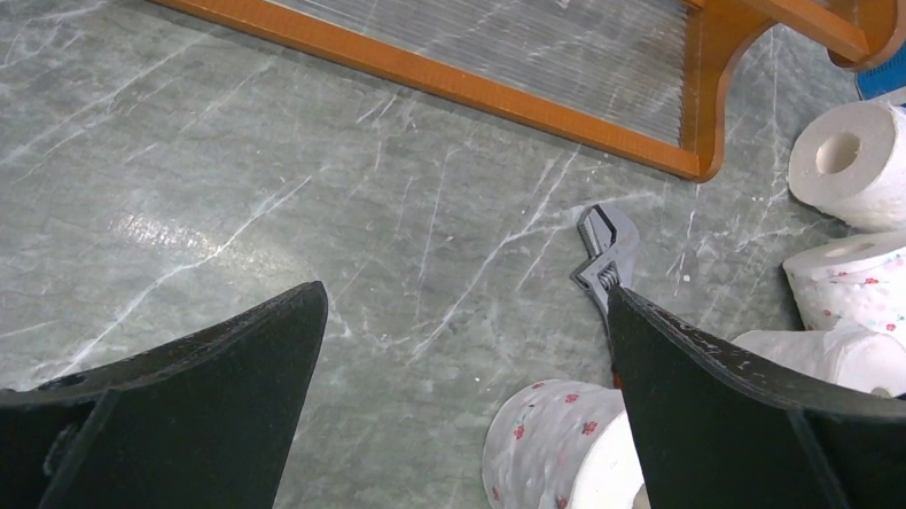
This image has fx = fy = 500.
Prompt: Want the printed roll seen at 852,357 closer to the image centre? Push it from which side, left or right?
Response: Right

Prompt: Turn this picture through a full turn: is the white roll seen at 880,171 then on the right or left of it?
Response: Right

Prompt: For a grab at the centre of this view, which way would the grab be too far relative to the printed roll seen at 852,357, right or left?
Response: Left

